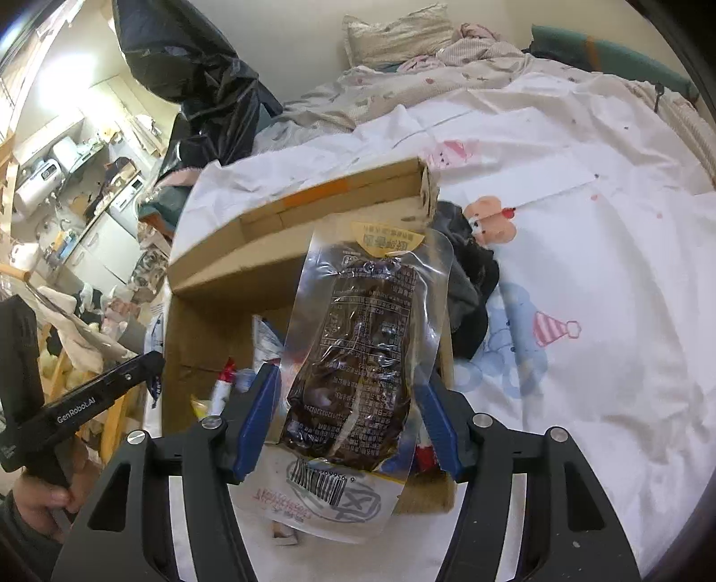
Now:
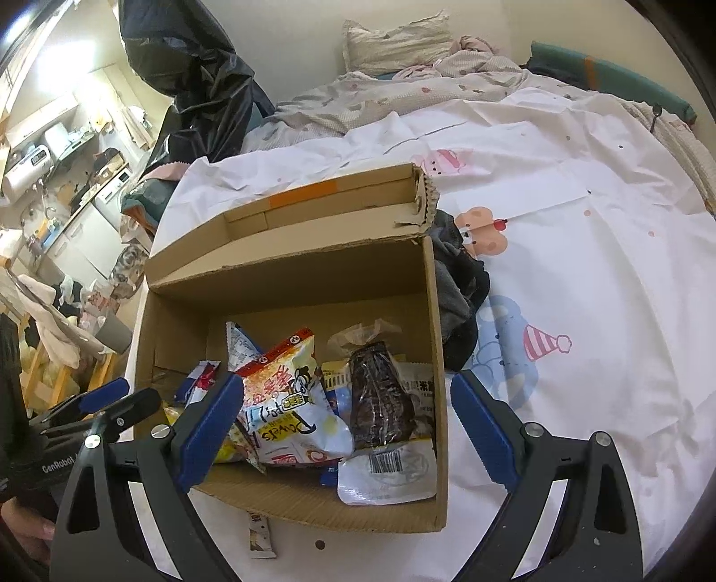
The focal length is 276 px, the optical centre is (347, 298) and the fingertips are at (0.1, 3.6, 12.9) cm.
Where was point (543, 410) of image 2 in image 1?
[553, 395]
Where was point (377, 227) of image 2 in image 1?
[387, 221]
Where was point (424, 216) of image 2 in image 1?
[427, 209]
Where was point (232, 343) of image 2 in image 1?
[259, 338]
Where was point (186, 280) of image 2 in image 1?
[207, 282]
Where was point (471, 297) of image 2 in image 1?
[481, 286]
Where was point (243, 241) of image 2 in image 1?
[260, 242]
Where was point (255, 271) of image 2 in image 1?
[274, 269]
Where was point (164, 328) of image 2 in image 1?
[188, 329]
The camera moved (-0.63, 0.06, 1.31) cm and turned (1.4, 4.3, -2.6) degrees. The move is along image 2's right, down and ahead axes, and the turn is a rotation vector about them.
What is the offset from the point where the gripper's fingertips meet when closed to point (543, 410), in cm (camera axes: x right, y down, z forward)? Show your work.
Match in image 1: (553, 395)
Lens distortion: large, but it mostly cancels out here
Corrected for the turn = (553, 395) rotated by (-1.4, -4.3, 2.6) degrees = (520, 406)
Parallax in x = 520 − 543 = -23 px
Pixels from centre = 520 − 347 = 173 px
Depth = (focal length × move right − pixels from centre × move ahead) ÷ parallax = (276 × (-0.63) − 173 × 1.31) ÷ (-23) = (-173.88 − 226.63) ÷ (-23) = -400.51 ÷ (-23) = 17.4 cm
Right of the camera ≈ 16.5 cm
Down from the camera ≈ 9.4 cm
Offset = (right, down, depth) − fingertips = (16.5, 9.4, 17.4) − (0.1, 3.6, 12.9) = (16.4, 5.8, 4.5) cm
If I closed now, would that point be between the fingertips? no
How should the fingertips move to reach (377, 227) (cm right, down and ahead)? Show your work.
Match in image 1: (387, 221)
Lens distortion: small
Corrected for the turn = (387, 221) rotated by (-1.4, -4.3, 2.6) degrees = (369, 230)
Parallax in x = 369 − 377 = -8 px, too small to triangulate
Depth by eye ≈ 20.2 cm
Right of the camera = (x − centre x) × depth ÷ focal length = (377 − 347) × 20.2 ÷ 276 = 2.2 cm
Down from the camera = (y − centre y) × depth ÷ focal length = (227 − 298) × 20.2 ÷ 276 = -5.2 cm
Offset = (right, down, depth) − fingertips = (2.2, -5.2, 20.2) − (0.1, 3.6, 12.9) = (2.1, -8.8, 7.3) cm
If I closed now, would that point be between the fingertips? no
